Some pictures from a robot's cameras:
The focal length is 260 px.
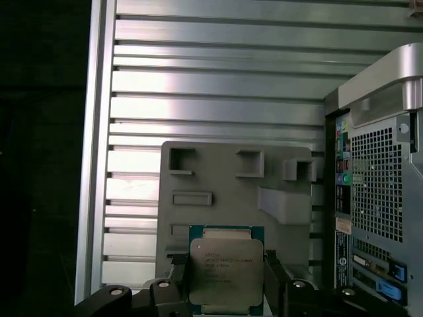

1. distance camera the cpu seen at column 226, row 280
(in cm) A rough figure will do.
About 15 centimeters from the camera.
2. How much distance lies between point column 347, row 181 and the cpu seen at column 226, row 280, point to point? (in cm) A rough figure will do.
roughly 26 centimeters
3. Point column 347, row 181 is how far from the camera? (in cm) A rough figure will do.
Its depth is about 34 centimeters.
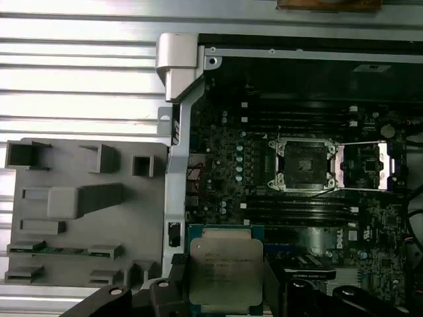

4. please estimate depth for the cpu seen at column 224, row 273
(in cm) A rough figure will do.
Depth: 15 centimeters.
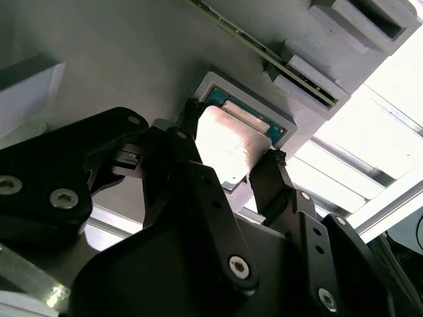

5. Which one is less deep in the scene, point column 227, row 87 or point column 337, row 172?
The nearer one is point column 227, row 87.
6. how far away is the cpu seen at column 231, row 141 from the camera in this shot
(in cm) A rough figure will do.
Close to 14 centimeters.
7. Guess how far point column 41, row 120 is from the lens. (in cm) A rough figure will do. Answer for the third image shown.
Roughly 16 centimeters.
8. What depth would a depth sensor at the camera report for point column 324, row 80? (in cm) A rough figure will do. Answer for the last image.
12 centimeters, roughly.
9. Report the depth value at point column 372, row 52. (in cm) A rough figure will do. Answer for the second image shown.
It's roughly 22 centimeters from the lens.
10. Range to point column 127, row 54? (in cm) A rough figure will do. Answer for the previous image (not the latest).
Maybe 39 centimeters.
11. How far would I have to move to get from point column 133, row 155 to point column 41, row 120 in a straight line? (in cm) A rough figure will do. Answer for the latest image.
Around 10 centimeters.
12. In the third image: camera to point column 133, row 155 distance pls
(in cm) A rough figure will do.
Roughly 10 centimeters from the viewpoint.
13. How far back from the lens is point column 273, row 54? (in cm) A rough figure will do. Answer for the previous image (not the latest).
Roughly 22 centimeters from the viewpoint.
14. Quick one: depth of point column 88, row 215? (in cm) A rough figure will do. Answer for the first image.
It's about 38 centimeters away.
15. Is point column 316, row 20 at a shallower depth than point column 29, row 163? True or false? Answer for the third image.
false
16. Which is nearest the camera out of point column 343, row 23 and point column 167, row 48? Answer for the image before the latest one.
Looks like point column 167, row 48.
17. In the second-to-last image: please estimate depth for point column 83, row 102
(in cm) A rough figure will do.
Depth: 39 centimeters.
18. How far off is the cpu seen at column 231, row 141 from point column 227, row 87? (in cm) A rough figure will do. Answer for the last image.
Best guess: 3 centimeters.
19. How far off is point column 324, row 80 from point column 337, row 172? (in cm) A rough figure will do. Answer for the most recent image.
Close to 9 centimeters.
